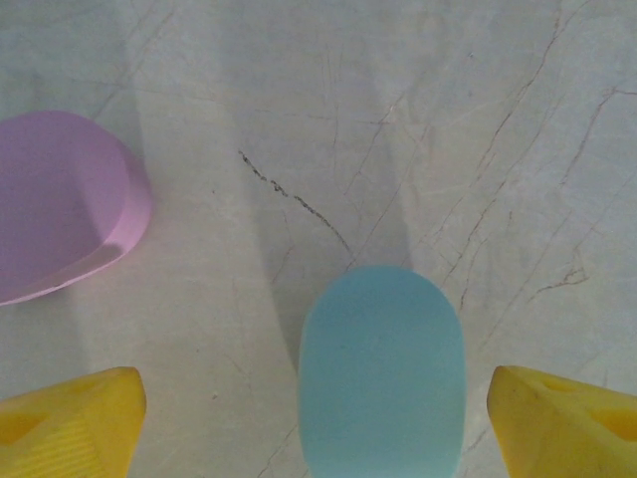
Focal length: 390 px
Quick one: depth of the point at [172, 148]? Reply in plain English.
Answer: Estimated at 120 millimetres.
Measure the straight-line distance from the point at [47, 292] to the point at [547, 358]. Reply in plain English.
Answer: Approximately 147 millimetres.
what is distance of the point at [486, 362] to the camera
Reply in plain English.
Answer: Somewhere near 119 millimetres.
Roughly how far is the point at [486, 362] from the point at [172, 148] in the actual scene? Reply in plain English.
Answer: About 117 millimetres apart.
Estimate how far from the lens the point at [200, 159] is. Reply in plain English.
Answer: Depth: 120 millimetres.
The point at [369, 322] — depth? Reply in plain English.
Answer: Maybe 92 millimetres.
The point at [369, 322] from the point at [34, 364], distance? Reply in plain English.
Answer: About 97 millimetres apart.
